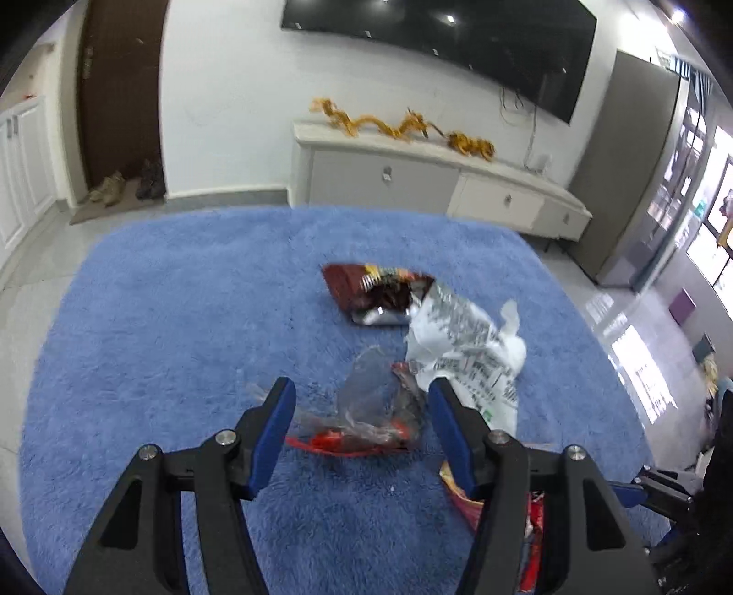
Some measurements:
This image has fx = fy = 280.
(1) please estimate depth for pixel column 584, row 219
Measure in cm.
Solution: 134.0
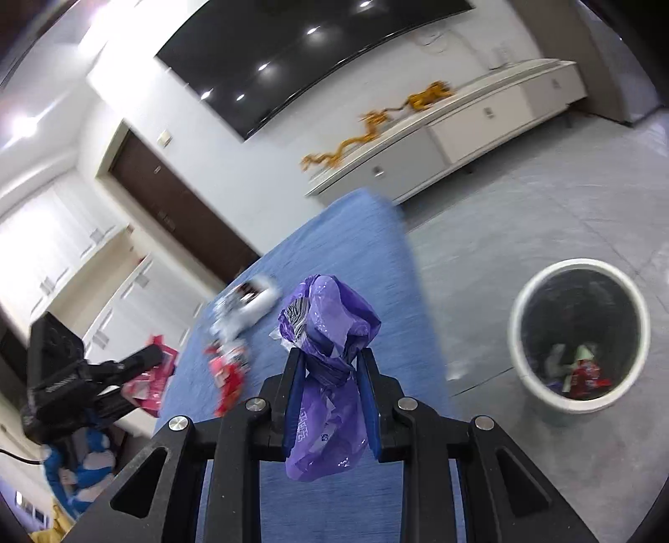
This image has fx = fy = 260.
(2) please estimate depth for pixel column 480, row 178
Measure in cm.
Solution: 101.4
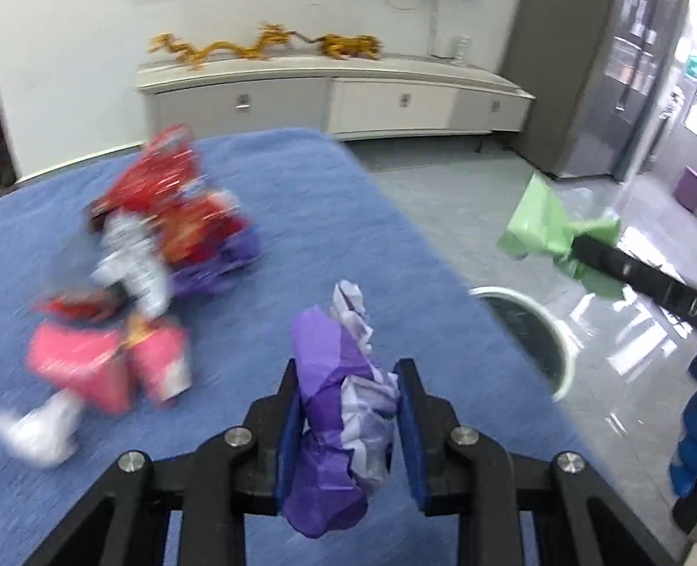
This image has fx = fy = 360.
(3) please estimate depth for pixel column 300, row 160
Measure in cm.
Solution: 41.9
